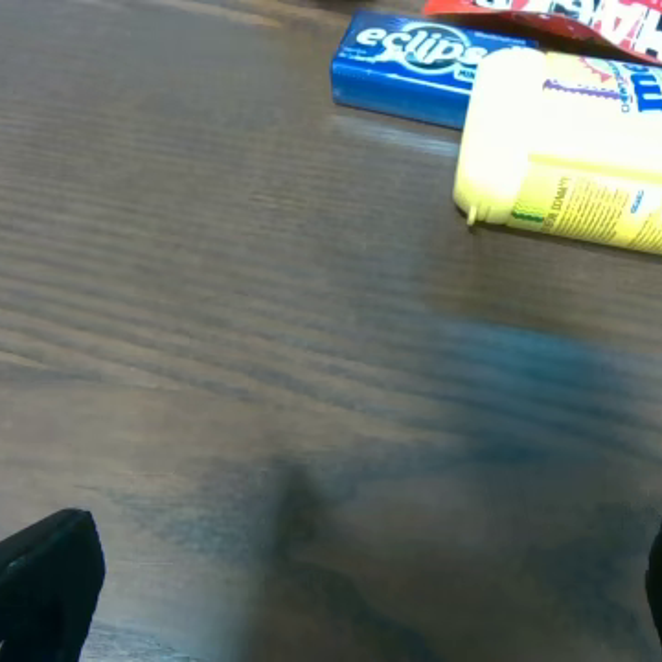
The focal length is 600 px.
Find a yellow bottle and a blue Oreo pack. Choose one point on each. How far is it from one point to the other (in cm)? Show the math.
Yellow bottle: pixel (620, 155), depth ≈ 17.4 cm
Blue Oreo pack: pixel (405, 61), depth ≈ 23.0 cm
Gap in the image plane ≈ 8.0 cm
Depth gap = 23.0 - 17.4 = 5.6 cm
Straight-line distance = √(gap in the image plane² + depth gap²) = √(8.0² + 5.6²) = 9.8 cm
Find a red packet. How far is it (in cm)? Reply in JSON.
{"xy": [642, 26], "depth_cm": 24.6}
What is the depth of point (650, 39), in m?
0.24
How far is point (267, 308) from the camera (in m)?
0.20
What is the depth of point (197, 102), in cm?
25.0
